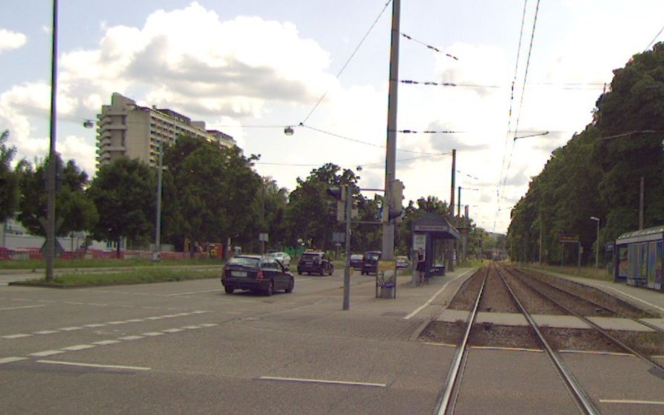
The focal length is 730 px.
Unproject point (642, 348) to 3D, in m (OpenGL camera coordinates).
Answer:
(5.25, -2.28, -11.87)

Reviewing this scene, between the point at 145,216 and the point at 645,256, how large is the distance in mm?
54017

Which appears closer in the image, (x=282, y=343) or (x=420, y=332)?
(x=282, y=343)

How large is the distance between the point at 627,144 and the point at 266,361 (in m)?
60.0

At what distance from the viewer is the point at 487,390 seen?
7.81m

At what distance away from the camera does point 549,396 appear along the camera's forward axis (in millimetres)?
7508

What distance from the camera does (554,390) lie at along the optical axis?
7829 mm

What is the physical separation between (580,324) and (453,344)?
5.81m

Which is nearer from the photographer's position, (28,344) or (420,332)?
(28,344)

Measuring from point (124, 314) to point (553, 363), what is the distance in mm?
8789

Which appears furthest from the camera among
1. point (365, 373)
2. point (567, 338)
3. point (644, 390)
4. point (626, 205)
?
point (626, 205)

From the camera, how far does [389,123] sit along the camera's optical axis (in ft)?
83.4

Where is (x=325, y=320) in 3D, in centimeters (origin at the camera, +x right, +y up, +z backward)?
(-12, -223, -1503)

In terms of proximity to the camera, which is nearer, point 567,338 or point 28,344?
point 28,344

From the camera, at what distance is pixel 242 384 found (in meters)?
7.74

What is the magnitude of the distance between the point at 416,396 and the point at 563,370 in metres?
2.96

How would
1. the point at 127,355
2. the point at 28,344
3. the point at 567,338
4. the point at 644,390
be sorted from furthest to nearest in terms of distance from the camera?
1. the point at 567,338
2. the point at 28,344
3. the point at 127,355
4. the point at 644,390

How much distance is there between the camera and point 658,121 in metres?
61.2

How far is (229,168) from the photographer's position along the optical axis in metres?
79.6

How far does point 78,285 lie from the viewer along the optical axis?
77.9 feet

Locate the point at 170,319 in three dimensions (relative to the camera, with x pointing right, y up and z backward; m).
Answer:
(-3.11, -2.10, -14.44)

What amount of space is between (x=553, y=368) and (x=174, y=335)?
19.3 ft

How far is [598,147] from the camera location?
62.2 meters
